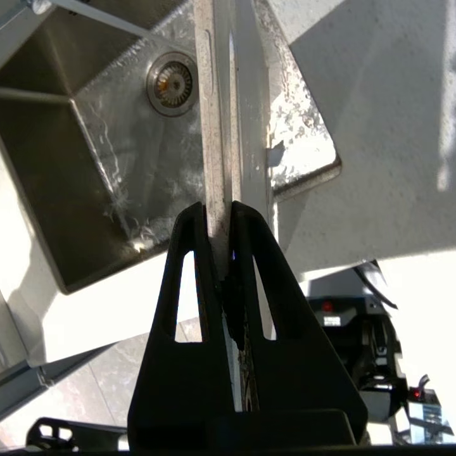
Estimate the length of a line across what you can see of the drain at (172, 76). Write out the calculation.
Real size: about 11.9 cm
Endpoints: (172, 52), (172, 116)
Size in the image = 116 - 52 = 64 px
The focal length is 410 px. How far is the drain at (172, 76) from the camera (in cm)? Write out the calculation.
Distance from the camera = focal length * real size / size in the image = 410 * 11.9 / 64 = 76.2 cm
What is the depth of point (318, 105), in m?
0.440
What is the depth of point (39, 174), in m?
0.776
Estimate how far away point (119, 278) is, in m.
0.627
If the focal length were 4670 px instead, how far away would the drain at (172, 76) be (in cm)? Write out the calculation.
Distance from the camera = focal length * real size / size in the image = 4670 * 11.9 / 64 = 868.3 cm
